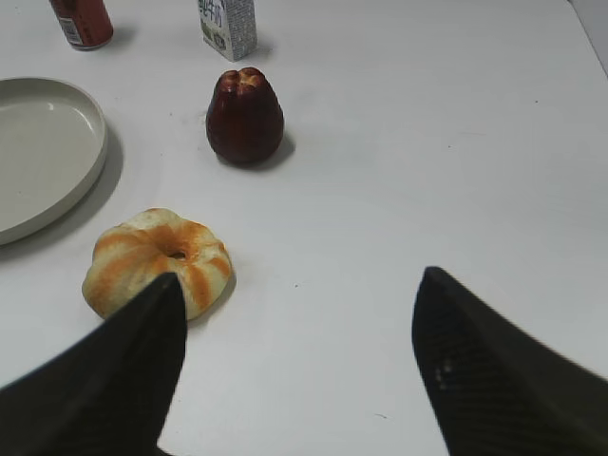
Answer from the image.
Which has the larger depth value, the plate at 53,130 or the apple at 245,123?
plate
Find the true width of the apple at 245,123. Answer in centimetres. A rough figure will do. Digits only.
7
